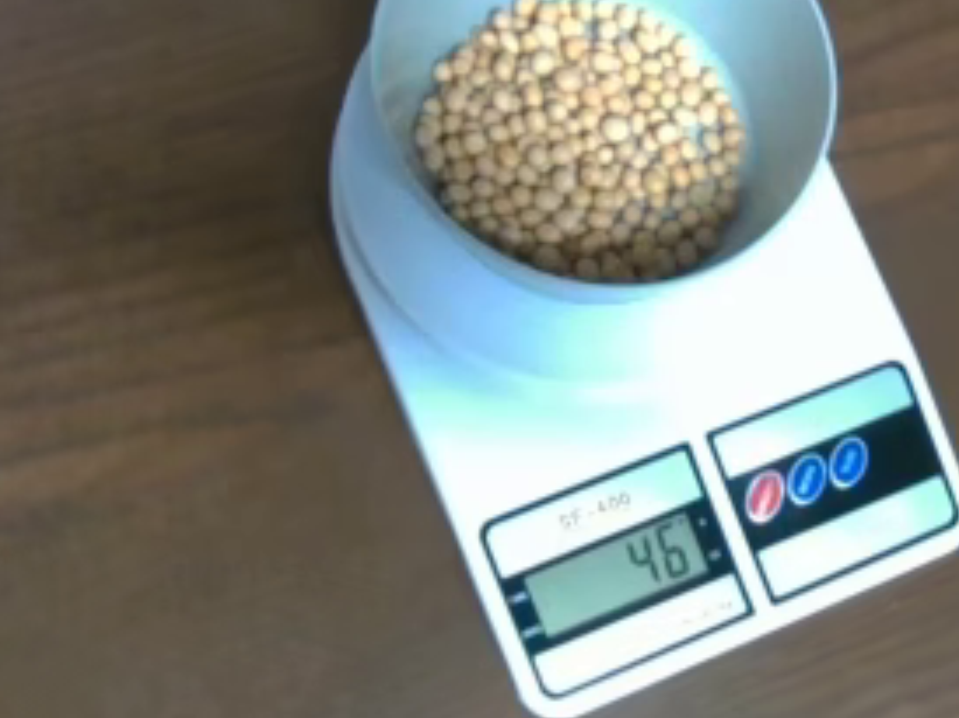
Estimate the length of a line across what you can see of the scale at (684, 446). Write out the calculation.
True span ≈ 15.1 cm
Edge pixels: (408, 414), (860, 232)
Span in the image = √((860 − 408)² + (414 − 232)²) = 487 px
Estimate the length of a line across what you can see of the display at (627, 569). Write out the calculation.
True span ≈ 5.1 cm
Edge pixels: (537, 608), (695, 541)
Span in the image = √((695 − 537)² + (608 − 541)²) = 172 px
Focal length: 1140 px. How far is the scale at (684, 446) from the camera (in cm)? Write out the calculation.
Distance from the camera = focal length × true span / span in the image = 1140 × 15.1 / 487 = 35.3 cm
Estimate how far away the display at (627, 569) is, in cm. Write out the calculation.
Distance from the camera = focal length × true span / span in the image = 1140 × 5.1 / 172 = 33.8 cm
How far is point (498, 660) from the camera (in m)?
0.344
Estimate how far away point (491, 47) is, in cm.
32.0
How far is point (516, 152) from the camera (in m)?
0.311
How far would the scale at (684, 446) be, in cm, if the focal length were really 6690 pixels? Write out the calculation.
Distance from the camera = focal length × true span / span in the image = 6690 × 15.1 / 487 = 207.4 cm
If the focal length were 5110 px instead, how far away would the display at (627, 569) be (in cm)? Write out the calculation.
Distance from the camera = focal length × true span / span in the image = 5110 × 5.1 / 172 = 151.5 cm
